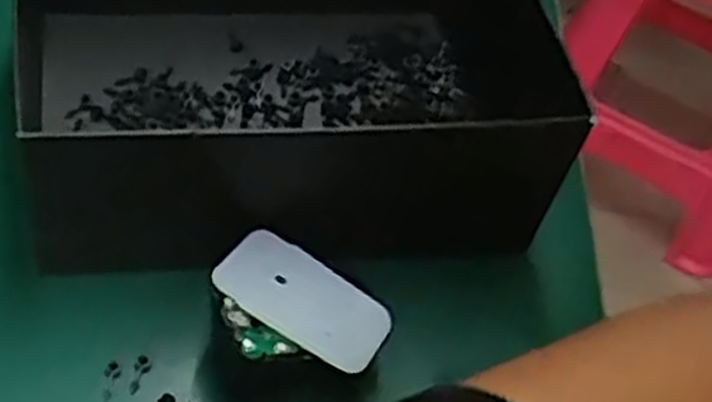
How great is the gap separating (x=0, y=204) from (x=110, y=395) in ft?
0.353

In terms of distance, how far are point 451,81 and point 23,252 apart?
24.6 centimetres

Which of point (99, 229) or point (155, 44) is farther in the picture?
point (155, 44)

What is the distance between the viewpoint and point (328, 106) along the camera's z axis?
1.609 feet

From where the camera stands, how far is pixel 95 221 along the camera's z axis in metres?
0.368

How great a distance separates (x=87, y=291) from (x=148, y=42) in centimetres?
16.1

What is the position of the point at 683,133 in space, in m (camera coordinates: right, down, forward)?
(0.628, -0.131, 1.884)

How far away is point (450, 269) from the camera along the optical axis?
1.431 ft

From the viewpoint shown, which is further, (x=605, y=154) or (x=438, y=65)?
(x=605, y=154)

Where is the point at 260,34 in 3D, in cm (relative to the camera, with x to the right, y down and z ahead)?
(-5.3, -9.3, 51.3)

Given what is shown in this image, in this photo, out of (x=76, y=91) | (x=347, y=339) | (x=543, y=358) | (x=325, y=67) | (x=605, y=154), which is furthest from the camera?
(x=605, y=154)

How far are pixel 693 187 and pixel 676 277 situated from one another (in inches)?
7.74

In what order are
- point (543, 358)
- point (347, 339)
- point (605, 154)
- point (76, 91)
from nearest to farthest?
point (543, 358), point (347, 339), point (76, 91), point (605, 154)

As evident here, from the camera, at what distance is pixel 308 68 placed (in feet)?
1.654

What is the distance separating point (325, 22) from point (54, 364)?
10.17 inches

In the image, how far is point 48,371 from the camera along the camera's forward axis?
14.22 inches

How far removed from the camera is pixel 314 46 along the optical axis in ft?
1.694

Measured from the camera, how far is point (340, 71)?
0.509m

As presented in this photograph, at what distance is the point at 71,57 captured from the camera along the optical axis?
475 millimetres

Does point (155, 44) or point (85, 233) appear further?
point (155, 44)

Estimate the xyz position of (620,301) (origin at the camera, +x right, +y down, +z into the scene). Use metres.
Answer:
(0.414, 0.159, 1.530)

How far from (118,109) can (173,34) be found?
6.5cm

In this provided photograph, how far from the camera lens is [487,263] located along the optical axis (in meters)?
0.438
